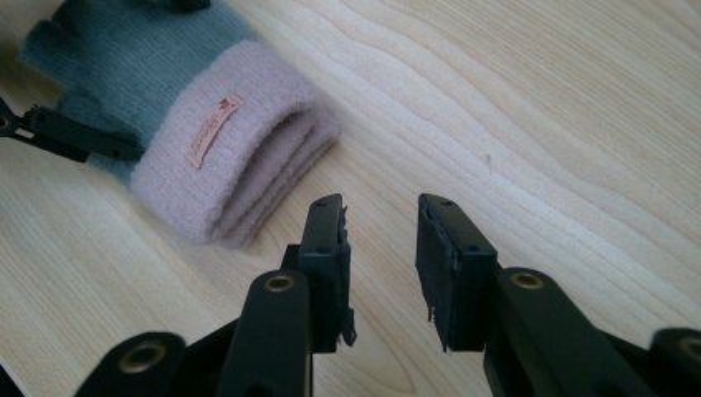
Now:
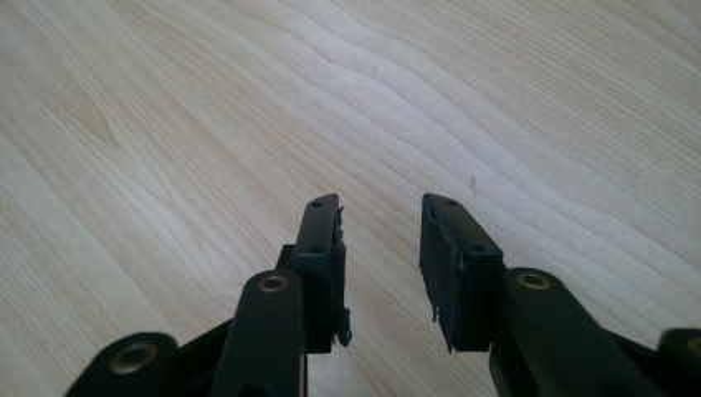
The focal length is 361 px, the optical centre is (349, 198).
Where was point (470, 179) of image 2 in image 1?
[485, 156]
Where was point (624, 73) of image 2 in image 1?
[633, 59]
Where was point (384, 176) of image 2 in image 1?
[402, 151]
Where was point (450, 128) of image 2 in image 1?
[467, 106]
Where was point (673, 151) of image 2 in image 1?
[677, 134]
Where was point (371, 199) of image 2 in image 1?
[389, 173]
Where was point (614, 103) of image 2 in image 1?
[623, 87]
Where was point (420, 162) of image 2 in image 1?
[438, 139]
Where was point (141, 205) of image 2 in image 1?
hidden
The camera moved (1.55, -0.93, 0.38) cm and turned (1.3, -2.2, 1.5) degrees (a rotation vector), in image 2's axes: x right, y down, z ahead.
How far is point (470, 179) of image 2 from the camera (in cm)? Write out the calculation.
Match in image 1: (485, 156)
Lens distortion: small
With the camera's turn undone = (485, 156) rotated by (-1.3, 2.2, -1.5) degrees = (500, 160)
Disparity in x = 500 - 470 = 30 px
Pixels from centre = 500 - 349 = 151 px
Depth = (focal length * move right - pixels from centre * move ahead) / disparity = (361 * 1.55 - 151 * 0.38) / 30 = (559.55 - 57.38) / 30 = 502.17 / 30 = 16.7 cm
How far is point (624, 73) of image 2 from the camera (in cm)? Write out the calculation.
Match in image 1: (633, 59)
Lens distortion: small
With the camera's turn undone = (633, 59) rotated by (-1.3, 2.2, -1.5) degrees = (650, 56)
Disparity in x = 650 - 624 = 26 px
Pixels from centre = 650 - 349 = 301 px
Depth = (focal length * move right - pixels from centre * move ahead) / disparity = (361 * 1.55 - 301 * 0.38) / 26 = (559.55 - 114.38) / 26 = 445.17 / 26 = 17.1 cm
